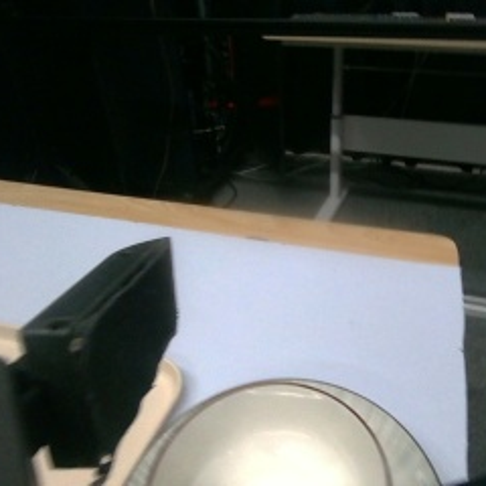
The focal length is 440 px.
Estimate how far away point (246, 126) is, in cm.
221.9
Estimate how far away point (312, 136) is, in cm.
223.5
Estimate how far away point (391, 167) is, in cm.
229.4
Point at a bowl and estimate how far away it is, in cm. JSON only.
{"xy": [276, 432], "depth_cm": 24.2}
